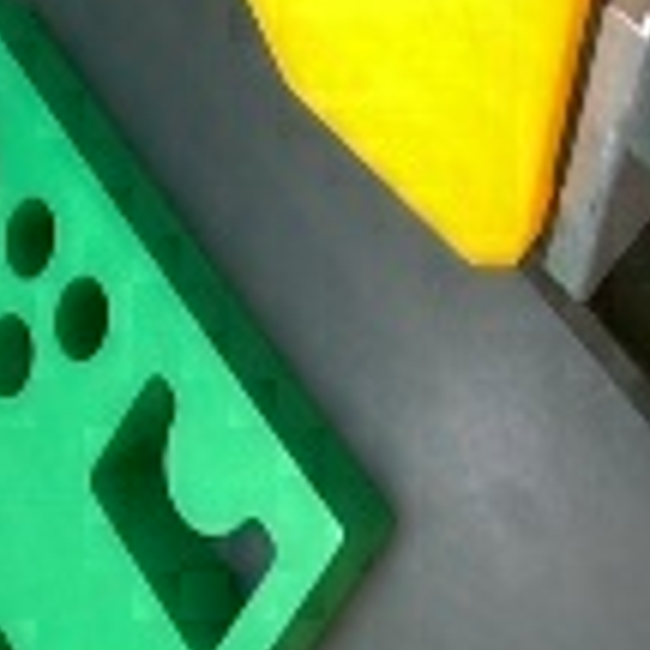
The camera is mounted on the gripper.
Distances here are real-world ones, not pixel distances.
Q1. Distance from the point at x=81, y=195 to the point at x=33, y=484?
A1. 75 mm

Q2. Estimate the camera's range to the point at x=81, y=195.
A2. 325 mm

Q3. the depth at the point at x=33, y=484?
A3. 325 mm

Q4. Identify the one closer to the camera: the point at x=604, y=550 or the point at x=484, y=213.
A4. The point at x=484, y=213

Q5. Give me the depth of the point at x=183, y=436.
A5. 304 mm

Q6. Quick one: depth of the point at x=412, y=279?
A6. 331 mm

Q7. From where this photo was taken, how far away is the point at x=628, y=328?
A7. 295 mm

